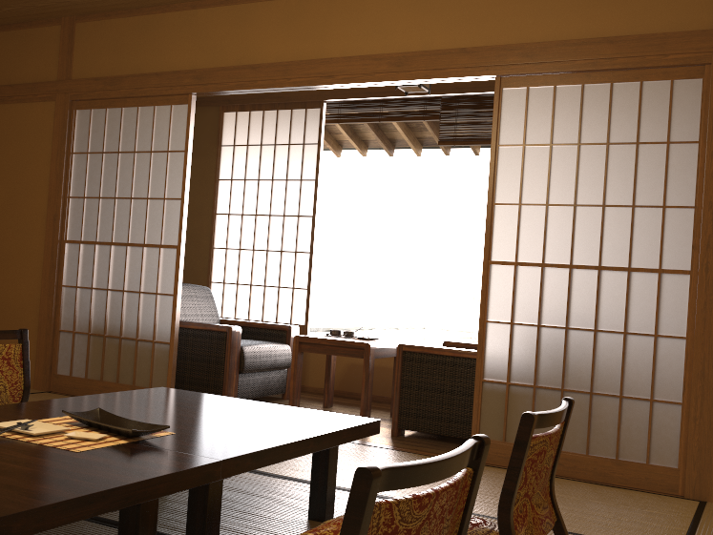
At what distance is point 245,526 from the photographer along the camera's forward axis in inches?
111

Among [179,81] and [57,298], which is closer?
[179,81]

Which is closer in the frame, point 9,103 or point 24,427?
point 24,427

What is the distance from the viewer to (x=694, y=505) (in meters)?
3.65

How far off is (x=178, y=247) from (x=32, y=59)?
1.83 meters

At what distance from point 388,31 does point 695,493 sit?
2724 mm

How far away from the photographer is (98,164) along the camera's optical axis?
9.09 m

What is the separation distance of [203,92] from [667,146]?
2.64 metres

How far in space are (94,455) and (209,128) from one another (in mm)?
5319

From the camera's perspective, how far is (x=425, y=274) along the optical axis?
1272 cm

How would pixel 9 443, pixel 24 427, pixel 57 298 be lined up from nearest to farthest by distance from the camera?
pixel 9 443, pixel 24 427, pixel 57 298

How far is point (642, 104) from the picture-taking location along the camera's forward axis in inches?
287

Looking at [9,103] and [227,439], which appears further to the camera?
[9,103]

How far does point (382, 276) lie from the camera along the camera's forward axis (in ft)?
42.7

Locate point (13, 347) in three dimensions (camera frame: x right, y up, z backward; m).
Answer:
(-1.46, -0.34, -3.55)

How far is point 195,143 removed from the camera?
7172mm

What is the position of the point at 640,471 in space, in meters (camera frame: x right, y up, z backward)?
(1.29, -0.93, -3.90)

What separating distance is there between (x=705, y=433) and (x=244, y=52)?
10.4 feet

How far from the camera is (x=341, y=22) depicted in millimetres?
4686

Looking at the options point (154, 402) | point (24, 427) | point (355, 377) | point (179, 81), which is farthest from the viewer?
point (355, 377)

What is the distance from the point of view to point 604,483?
3.96 meters

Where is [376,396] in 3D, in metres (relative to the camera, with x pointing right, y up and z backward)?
(0.15, -0.96, -6.30)

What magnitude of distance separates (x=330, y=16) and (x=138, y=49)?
4.49ft
